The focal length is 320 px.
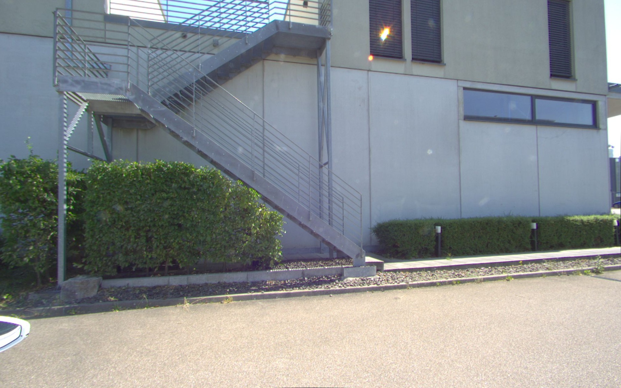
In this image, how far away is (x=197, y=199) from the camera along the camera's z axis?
17.5ft

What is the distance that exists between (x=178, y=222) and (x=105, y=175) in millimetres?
1321

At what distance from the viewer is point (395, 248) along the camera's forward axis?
7761 millimetres

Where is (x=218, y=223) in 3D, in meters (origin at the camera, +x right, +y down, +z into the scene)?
(-1.58, 0.40, 5.46)

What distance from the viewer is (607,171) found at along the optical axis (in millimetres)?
10702

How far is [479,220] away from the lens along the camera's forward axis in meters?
7.98

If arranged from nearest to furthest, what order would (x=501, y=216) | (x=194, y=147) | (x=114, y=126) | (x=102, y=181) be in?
(x=102, y=181)
(x=194, y=147)
(x=114, y=126)
(x=501, y=216)

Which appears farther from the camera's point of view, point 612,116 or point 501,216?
point 612,116

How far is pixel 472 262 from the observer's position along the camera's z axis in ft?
23.1

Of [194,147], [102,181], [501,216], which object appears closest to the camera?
[102,181]

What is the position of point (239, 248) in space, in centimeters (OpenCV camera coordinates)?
(-125, 81, 557)

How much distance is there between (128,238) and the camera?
16.9 ft

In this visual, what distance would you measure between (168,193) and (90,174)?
2.14m

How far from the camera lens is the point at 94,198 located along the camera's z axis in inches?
197

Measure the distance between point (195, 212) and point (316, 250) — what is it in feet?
11.9

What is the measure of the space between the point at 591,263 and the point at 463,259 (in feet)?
9.34

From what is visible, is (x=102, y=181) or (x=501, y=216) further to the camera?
(x=501, y=216)

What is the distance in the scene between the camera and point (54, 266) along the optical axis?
549 centimetres

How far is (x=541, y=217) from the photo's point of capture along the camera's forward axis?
9.96 m

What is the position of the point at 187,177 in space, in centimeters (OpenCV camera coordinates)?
(-208, -37, 532)

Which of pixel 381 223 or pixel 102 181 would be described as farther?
pixel 381 223

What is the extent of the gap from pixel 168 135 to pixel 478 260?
767cm

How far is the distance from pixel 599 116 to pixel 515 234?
624cm
